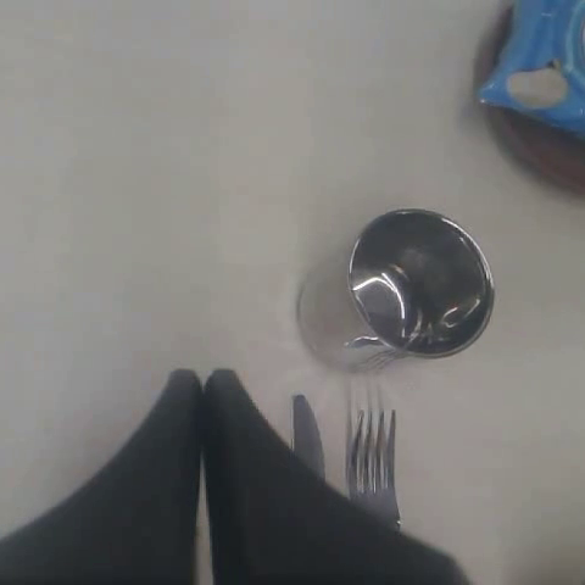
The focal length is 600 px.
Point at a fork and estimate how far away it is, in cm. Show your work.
Pixel: (371, 453)
Edge pixels: (346, 470), (393, 468)
Size in the image = sqrt((393 - 346)**2 + (470 - 468)**2) = 47 px
Real size ~ 2.6 cm
Depth = focal length * real size / size in the image = 600 * 2.6 / 47 = 33.2 cm
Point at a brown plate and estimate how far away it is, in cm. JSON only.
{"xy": [566, 159], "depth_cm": 38.2}
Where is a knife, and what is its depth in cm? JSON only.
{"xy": [308, 447], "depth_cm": 31.7}
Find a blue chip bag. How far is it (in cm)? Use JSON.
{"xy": [546, 73], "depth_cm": 36.2}
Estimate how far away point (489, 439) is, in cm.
33.4
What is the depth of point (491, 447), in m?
0.333
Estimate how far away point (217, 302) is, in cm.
33.3
